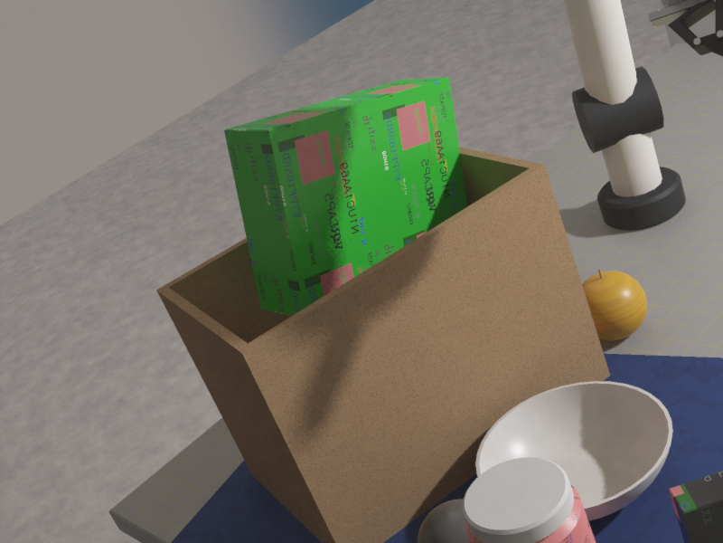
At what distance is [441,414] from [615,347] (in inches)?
8.71

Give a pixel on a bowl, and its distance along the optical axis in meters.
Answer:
(587, 440), 0.868 meters

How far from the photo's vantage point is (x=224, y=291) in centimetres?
95.0

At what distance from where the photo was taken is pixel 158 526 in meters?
1.002

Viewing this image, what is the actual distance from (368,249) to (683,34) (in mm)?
325

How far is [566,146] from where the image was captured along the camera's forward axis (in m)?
1.450

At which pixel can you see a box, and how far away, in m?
[343, 185], 0.862 m

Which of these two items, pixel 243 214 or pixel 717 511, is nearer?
pixel 717 511

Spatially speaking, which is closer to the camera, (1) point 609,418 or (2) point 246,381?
(2) point 246,381

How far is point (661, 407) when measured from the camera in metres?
0.812

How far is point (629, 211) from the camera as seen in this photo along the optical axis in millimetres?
1155

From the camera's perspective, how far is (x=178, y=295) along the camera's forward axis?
897 millimetres

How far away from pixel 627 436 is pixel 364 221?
0.928 ft

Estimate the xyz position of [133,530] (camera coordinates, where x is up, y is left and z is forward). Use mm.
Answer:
(-260, 229, 1032)

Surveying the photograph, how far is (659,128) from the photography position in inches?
44.62

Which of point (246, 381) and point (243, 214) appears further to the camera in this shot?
point (243, 214)

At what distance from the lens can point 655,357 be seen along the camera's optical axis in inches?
37.31

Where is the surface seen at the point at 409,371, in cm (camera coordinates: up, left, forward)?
(-8.1, -3.9, 83.6)

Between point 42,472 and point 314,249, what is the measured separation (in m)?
2.206
